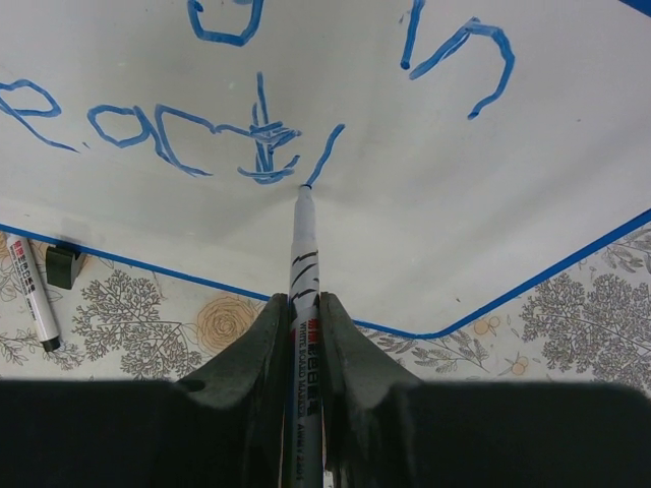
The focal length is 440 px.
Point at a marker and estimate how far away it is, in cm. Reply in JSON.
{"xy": [18, 244], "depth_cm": 24.3}
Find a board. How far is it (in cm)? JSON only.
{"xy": [494, 127], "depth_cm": 14.4}
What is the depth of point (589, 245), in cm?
18.9
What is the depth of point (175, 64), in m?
0.138
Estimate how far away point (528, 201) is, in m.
0.171
